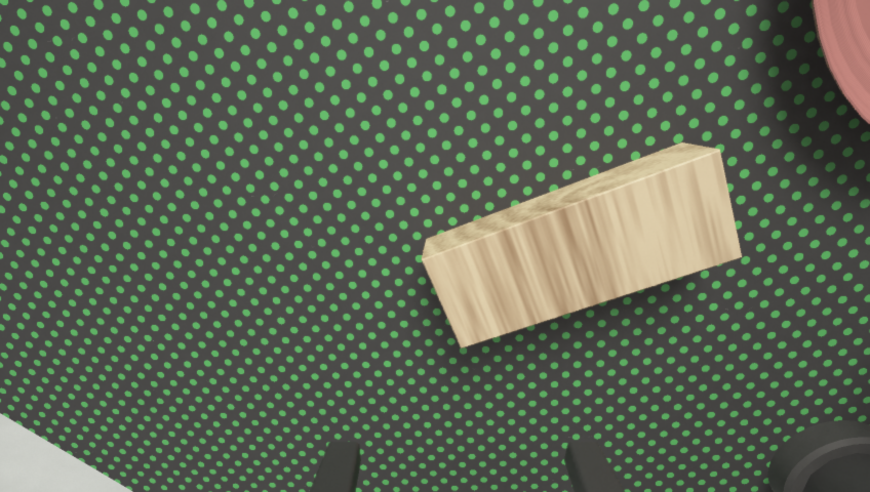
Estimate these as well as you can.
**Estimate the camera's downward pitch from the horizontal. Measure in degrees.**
71°

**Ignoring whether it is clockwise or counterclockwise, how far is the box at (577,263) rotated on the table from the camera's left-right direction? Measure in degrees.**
22°

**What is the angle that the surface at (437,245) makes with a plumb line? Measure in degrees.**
0°

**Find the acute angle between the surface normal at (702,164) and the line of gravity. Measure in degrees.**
1°

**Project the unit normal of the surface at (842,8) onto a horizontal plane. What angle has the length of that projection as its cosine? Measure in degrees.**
65°

